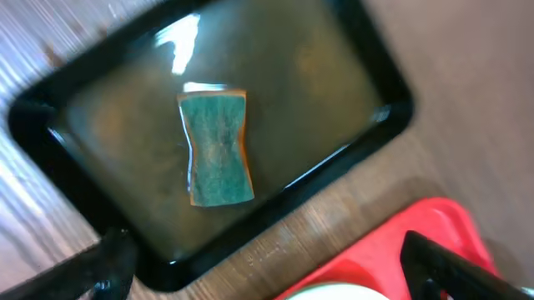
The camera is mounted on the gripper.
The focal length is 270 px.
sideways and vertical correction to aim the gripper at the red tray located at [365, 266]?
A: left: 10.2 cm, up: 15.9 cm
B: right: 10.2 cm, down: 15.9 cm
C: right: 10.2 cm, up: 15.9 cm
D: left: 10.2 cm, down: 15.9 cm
B: right: 10.2 cm, down: 15.9 cm
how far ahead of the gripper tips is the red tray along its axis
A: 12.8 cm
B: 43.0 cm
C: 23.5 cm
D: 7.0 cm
A: 12.8 cm
